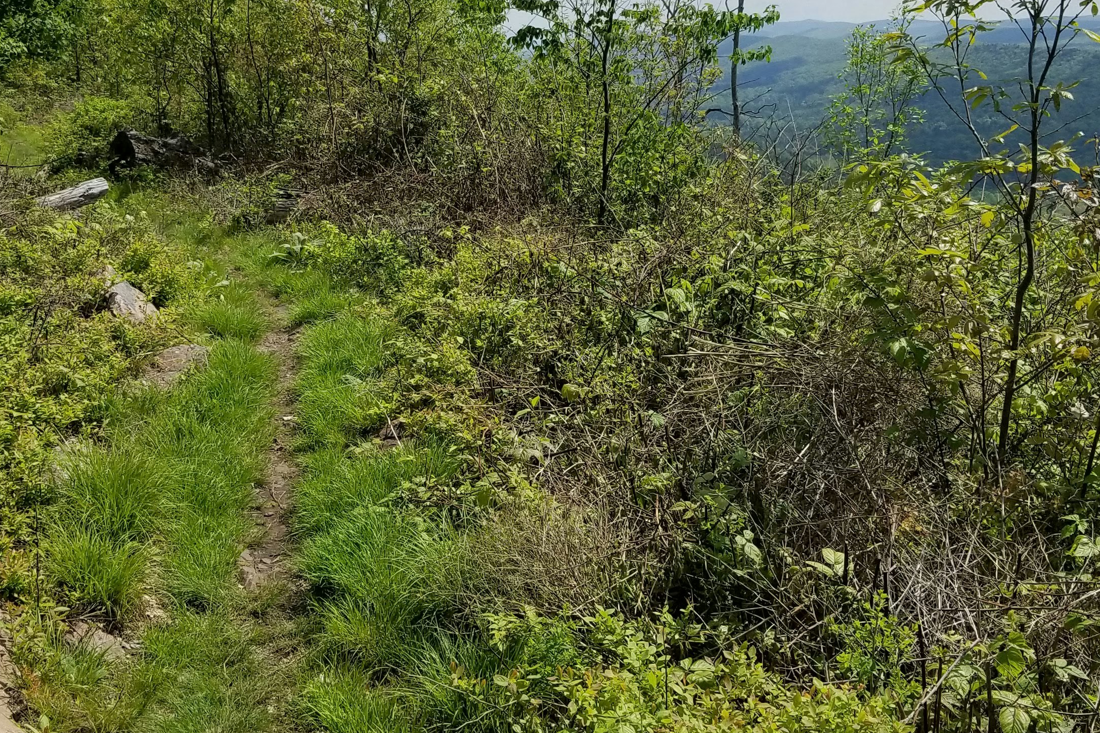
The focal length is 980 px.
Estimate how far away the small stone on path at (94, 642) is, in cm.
515.6
